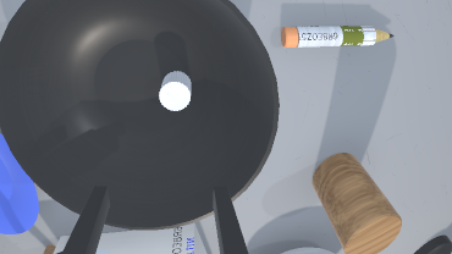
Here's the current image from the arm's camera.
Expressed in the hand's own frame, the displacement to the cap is 0 in to the right, 1 in up and 4 in forward.
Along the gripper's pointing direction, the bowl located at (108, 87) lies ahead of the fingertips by 5 in.
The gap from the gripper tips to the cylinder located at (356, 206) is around 6 in.
